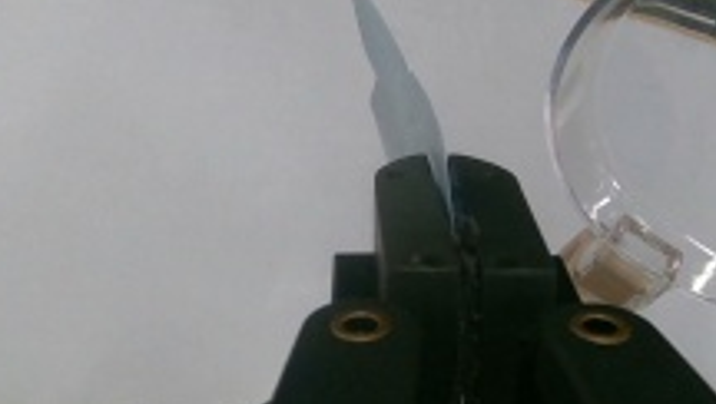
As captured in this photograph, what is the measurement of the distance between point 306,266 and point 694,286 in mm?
140

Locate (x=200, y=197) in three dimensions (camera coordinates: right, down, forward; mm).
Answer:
(-57, -2, 263)

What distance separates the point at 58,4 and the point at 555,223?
21.4 centimetres

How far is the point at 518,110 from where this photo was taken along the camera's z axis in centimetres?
30.6

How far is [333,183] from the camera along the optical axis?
27.5cm

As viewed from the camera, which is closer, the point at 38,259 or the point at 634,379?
the point at 634,379

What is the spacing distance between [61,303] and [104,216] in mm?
33

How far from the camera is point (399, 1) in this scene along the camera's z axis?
1.055ft

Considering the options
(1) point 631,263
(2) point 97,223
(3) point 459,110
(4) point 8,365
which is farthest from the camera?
(3) point 459,110

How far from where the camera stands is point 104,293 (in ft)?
0.79

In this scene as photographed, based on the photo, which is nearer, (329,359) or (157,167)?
(329,359)

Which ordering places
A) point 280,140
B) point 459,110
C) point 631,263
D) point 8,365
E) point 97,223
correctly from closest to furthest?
point 631,263 → point 8,365 → point 97,223 → point 280,140 → point 459,110

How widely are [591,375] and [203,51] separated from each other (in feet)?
0.82

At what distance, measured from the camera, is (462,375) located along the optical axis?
89 mm

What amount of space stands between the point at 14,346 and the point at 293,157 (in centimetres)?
11.5

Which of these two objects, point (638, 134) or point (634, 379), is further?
point (638, 134)

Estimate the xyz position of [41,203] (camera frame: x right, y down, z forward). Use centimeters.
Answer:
(-10.9, 0.1, 25.2)

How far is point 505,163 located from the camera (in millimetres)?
293

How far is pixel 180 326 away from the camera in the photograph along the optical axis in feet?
0.79

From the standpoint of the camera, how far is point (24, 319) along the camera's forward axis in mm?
234

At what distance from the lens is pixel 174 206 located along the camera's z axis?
0.26 m

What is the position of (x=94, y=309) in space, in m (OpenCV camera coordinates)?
(-0.086, 0.036, 0.239)
